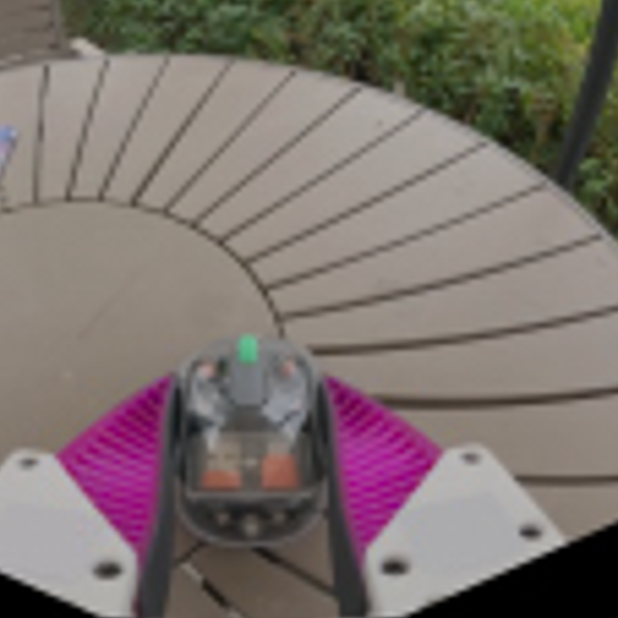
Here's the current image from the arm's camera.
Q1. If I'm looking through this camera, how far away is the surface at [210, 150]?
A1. approximately 35.9 cm

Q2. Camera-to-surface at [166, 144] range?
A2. approximately 35.7 cm

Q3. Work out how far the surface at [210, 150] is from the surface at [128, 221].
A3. approximately 10.4 cm

